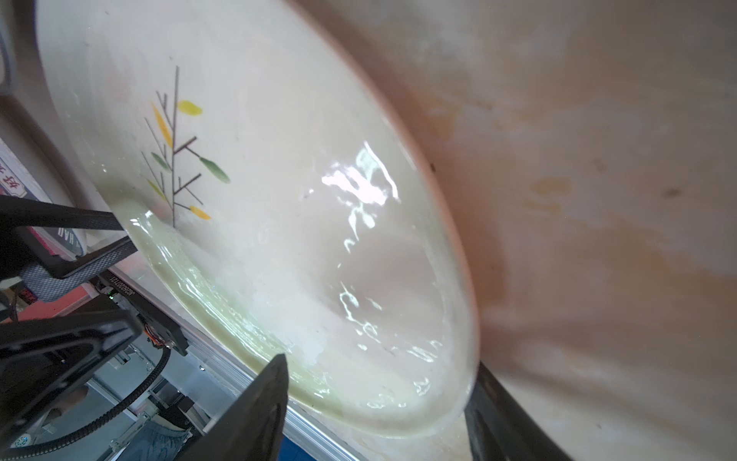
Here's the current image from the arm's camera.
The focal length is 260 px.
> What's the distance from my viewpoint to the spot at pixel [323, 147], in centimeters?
It's about 6.2cm away.
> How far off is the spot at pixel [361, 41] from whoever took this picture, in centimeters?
Roughly 5.2cm from the viewpoint.
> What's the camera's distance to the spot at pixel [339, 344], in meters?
Looks like 0.120m.
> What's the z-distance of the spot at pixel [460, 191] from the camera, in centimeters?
About 6.3cm.
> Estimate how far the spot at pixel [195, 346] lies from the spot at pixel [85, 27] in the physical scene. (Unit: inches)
About 13.0in.
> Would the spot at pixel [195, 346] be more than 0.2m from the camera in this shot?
yes
